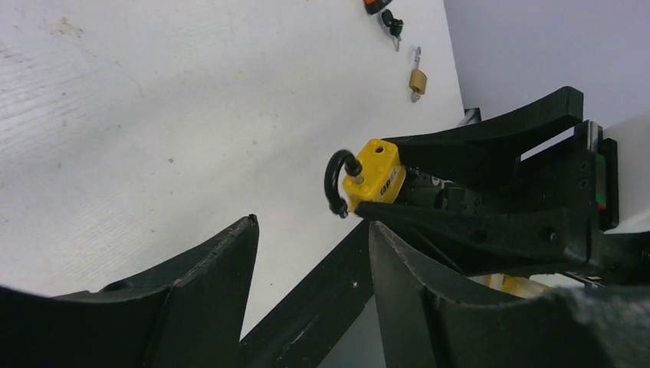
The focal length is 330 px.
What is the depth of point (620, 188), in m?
0.153
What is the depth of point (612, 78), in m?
0.555
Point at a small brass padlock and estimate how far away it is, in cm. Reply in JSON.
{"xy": [418, 77], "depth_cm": 56.7}
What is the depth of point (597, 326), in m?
0.031
